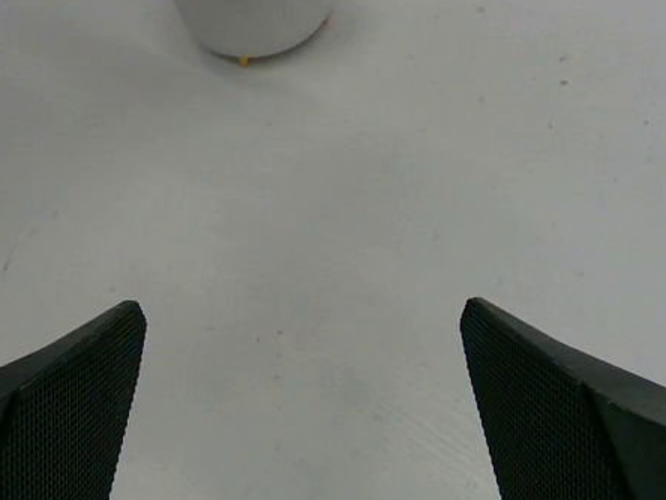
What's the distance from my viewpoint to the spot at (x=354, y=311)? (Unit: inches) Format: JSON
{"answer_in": 16.4}

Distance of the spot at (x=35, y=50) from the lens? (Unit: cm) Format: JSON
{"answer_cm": 56.5}

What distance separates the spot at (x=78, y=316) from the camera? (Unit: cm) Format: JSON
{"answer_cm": 43.3}

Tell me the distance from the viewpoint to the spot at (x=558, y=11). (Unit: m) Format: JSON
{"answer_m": 0.528}

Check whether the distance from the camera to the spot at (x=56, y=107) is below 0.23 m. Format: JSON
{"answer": false}

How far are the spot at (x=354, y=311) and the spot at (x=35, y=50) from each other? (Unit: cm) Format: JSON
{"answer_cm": 42.1}

